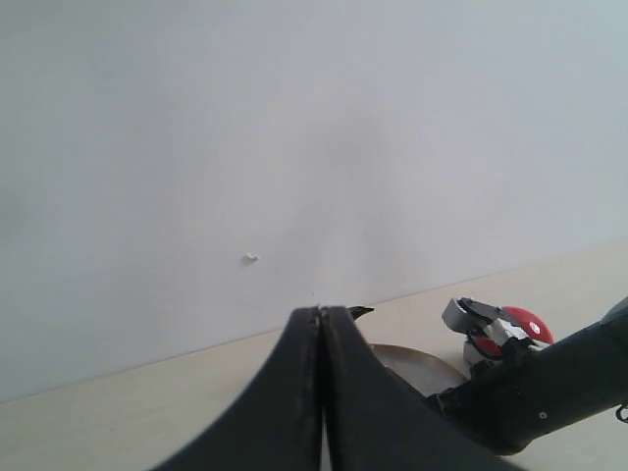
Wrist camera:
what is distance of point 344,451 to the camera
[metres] About 0.063 m.
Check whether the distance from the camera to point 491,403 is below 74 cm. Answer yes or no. Yes.
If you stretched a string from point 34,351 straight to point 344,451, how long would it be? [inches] About 26.6 in.
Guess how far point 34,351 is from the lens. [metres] About 0.619 m.
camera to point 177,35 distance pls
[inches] About 22.1 in.
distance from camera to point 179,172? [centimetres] About 60.9 cm.
